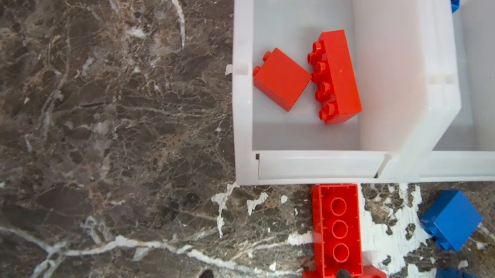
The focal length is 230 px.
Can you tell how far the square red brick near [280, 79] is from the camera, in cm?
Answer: ~18.4 cm
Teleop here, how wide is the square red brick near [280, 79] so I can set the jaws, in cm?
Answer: ~3.8 cm
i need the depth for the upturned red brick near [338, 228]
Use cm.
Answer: ~17.5 cm
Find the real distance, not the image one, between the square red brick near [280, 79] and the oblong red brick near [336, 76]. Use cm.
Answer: ~4.4 cm
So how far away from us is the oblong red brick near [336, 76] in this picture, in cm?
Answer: ~17.4 cm
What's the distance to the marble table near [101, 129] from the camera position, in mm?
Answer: ~179 mm
